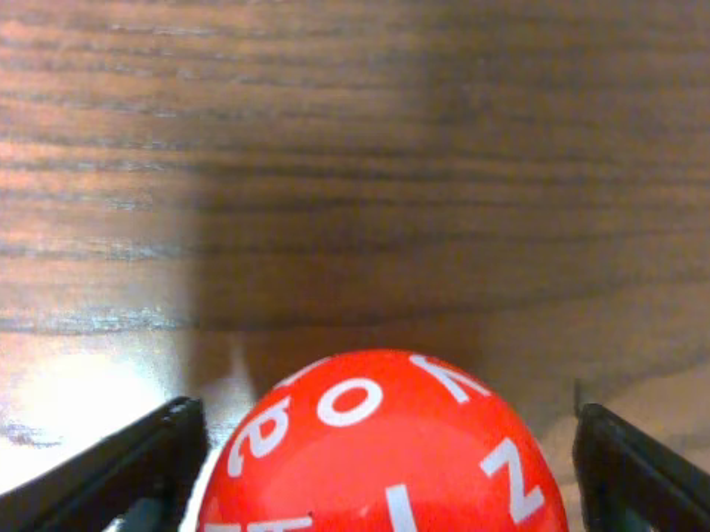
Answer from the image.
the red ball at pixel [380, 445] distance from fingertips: 0.029 m
